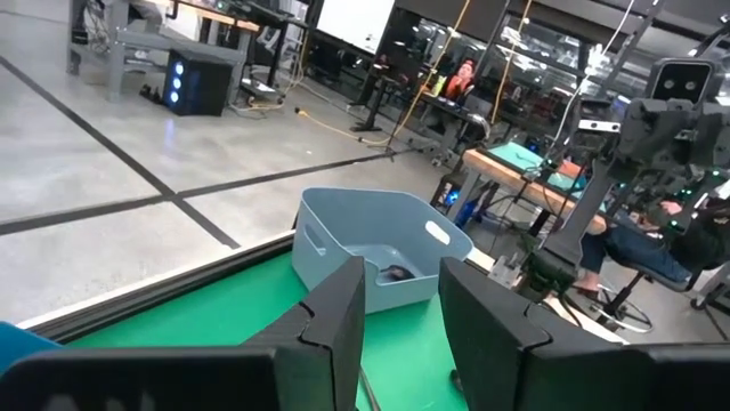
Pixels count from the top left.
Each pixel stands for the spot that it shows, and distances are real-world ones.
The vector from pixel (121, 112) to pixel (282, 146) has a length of 1.21 m.
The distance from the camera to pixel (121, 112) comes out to 2.67 m.
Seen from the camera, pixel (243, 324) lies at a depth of 0.44 m.
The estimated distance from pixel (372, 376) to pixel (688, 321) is 3.75 m.
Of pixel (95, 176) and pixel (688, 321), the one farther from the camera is pixel (688, 321).
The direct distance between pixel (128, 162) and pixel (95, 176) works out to 0.25 m.
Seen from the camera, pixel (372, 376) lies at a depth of 0.45 m.
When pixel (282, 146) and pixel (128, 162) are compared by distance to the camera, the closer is pixel (128, 162).
